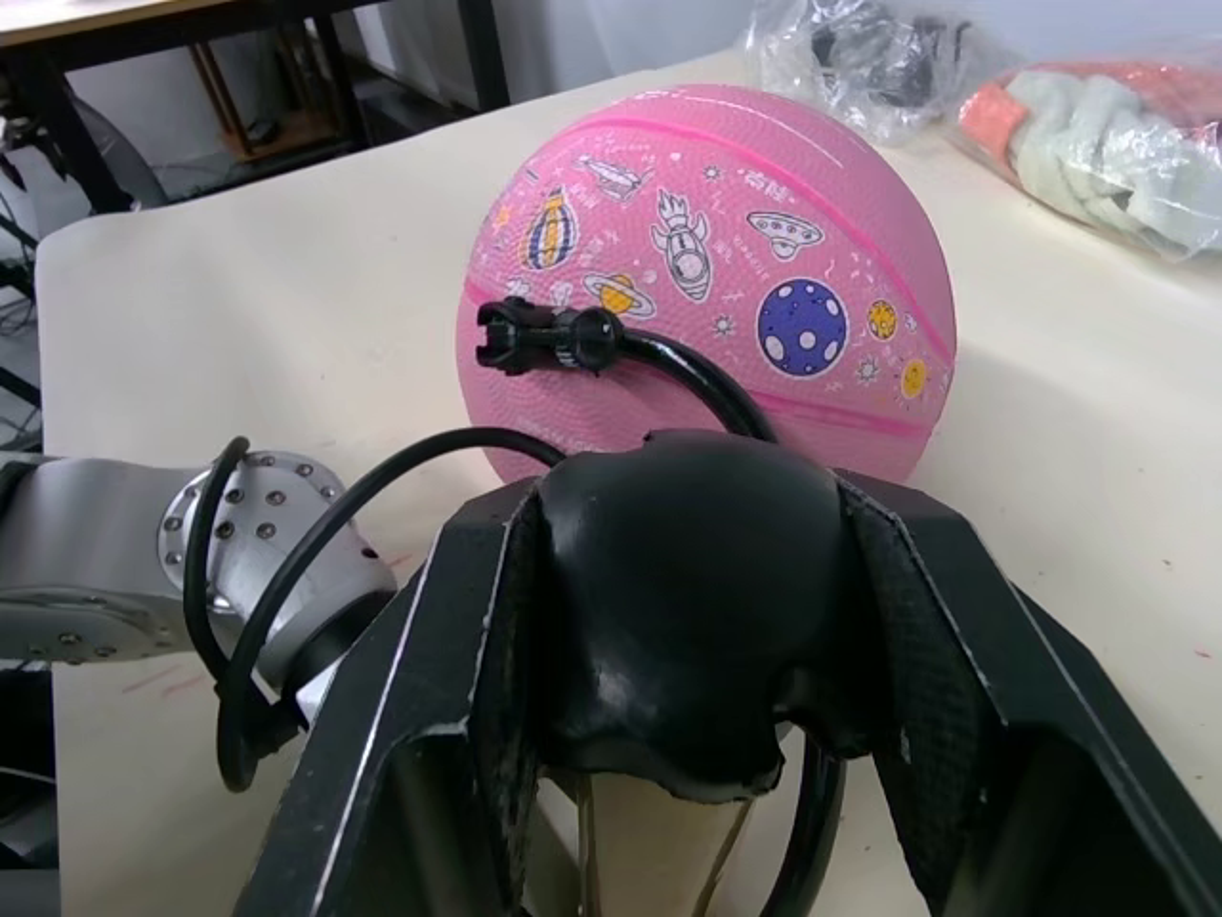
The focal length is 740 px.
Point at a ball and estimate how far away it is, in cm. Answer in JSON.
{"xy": [732, 220], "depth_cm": 20.8}
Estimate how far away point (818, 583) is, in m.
0.074
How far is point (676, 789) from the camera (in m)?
0.066
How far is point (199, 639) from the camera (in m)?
0.212
